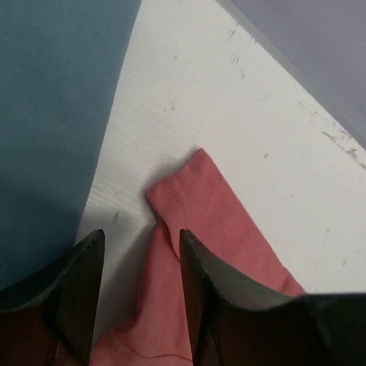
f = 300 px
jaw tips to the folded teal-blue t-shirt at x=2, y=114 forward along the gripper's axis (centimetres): 1.4
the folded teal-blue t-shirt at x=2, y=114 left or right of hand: left
